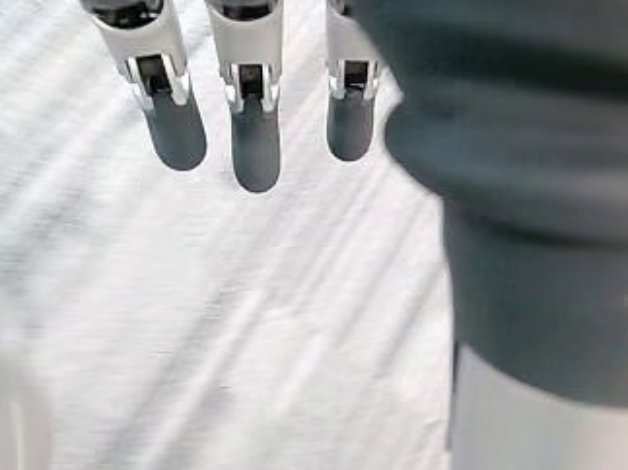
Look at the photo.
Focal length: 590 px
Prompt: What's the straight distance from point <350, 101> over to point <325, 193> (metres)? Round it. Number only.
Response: 0.56

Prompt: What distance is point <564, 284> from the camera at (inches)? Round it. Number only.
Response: 2

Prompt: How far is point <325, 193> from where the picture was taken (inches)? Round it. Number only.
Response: 28

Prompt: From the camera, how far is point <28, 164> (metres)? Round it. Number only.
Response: 0.53

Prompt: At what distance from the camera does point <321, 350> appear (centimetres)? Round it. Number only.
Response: 67

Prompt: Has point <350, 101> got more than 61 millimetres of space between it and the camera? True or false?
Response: True

